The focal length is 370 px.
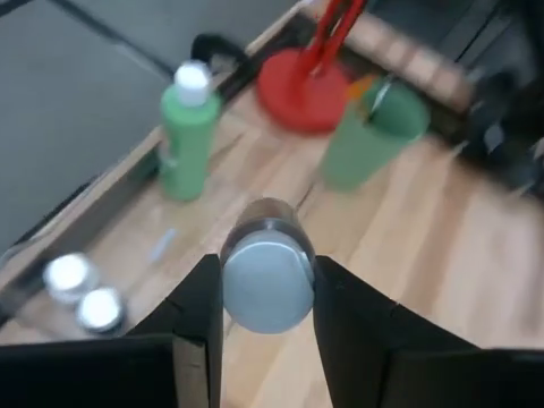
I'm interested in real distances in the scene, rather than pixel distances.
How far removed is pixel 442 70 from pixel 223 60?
1.306 feet

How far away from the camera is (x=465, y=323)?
0.444 meters

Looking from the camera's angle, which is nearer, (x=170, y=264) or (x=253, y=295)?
(x=253, y=295)

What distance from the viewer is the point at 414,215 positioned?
50.1 cm

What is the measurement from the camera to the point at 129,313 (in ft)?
1.138

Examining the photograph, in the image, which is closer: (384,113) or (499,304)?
(384,113)

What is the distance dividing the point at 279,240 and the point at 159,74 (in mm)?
1681

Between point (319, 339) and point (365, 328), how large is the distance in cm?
2.8

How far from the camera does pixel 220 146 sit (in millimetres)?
472

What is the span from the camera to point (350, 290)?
8.3 cm

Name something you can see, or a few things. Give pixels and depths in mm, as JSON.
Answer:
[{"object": "small dark bottle", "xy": [268, 272], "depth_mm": 94}]

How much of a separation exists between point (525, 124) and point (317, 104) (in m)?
0.278

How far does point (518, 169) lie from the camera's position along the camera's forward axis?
544 mm

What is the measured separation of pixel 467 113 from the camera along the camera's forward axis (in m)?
0.605

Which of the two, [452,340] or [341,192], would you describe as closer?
[452,340]

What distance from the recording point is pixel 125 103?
4.808ft

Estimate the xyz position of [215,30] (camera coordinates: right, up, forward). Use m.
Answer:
(-0.285, 0.876, 1.834)

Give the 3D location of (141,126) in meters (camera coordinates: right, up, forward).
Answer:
(-0.526, 0.311, 1.441)
